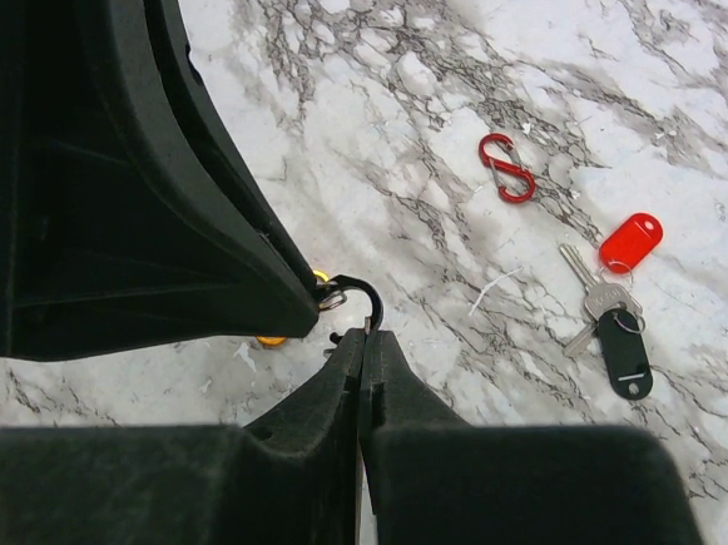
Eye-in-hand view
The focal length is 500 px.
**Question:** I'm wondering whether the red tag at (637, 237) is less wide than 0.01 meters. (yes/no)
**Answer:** No.

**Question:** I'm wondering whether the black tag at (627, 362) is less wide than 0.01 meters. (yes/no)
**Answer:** No.

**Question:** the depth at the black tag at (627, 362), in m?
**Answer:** 0.259 meters.

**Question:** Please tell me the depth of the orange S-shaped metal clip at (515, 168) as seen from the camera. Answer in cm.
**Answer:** 30.0 centimeters.

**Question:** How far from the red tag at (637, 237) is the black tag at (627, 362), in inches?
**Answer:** 3.0 inches.

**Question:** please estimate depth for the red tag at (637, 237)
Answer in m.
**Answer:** 0.287 meters.

